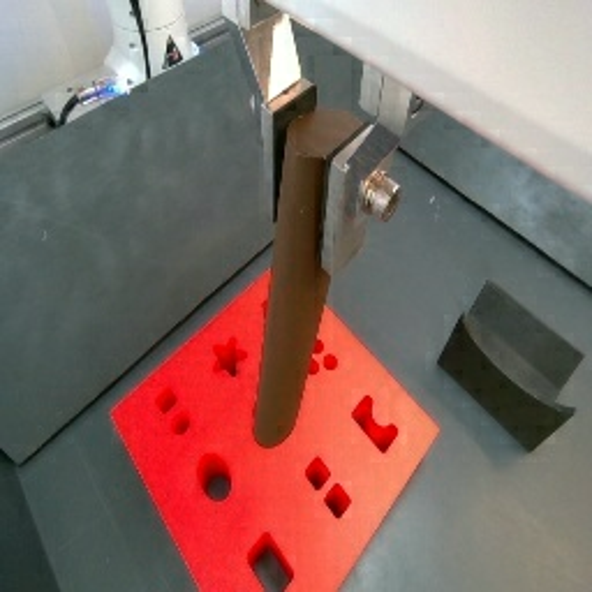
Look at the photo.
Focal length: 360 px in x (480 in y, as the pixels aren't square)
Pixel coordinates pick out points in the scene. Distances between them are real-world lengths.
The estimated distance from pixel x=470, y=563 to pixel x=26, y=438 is 45.4 centimetres.
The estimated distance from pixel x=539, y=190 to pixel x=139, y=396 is 57.8 centimetres.
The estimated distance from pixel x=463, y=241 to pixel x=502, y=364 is 16.2 centimetres.
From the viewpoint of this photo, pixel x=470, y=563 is 34.1 centimetres away.
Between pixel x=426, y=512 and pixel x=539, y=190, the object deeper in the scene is pixel x=539, y=190.
